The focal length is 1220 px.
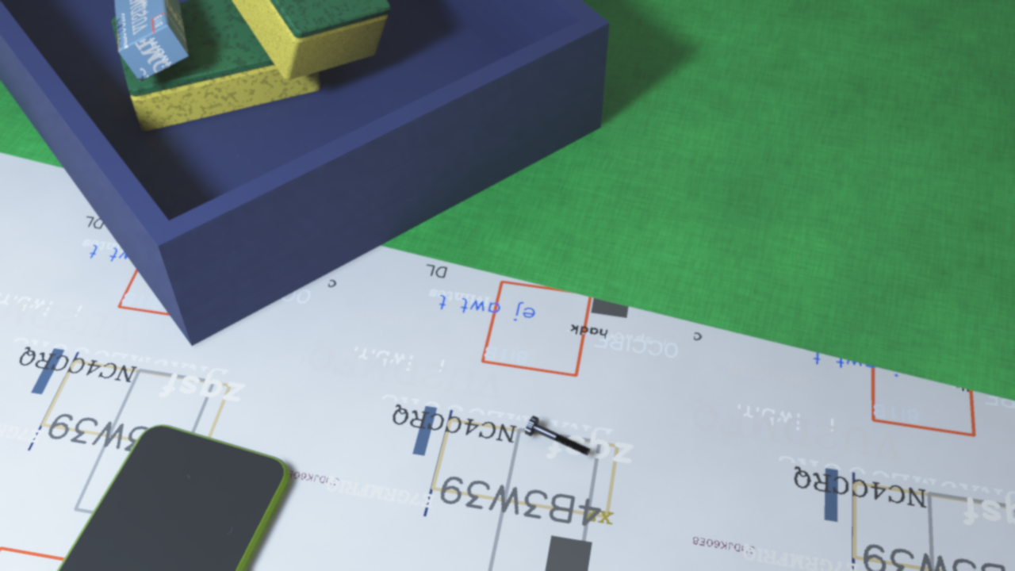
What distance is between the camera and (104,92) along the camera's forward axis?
71.1cm

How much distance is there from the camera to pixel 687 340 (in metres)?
0.60

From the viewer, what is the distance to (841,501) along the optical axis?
21.48 inches

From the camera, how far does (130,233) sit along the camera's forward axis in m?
0.59

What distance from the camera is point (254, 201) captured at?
1.839 feet

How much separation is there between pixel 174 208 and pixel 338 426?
0.551 feet

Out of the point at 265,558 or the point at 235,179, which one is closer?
the point at 265,558

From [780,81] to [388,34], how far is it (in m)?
0.24

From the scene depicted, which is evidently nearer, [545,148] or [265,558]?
[265,558]

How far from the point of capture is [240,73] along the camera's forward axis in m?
0.68

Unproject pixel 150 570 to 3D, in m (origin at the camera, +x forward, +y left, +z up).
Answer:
(0.515, 0.151, -0.121)

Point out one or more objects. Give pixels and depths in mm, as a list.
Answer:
- bolt (553,435): 560 mm

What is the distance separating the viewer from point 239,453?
55.2 cm

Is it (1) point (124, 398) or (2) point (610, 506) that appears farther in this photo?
(1) point (124, 398)

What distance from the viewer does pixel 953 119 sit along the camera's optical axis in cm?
70.1

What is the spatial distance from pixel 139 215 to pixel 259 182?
0.06m

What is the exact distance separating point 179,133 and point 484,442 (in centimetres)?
26.7

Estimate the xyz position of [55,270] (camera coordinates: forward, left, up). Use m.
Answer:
(0.631, 0.234, 0.008)
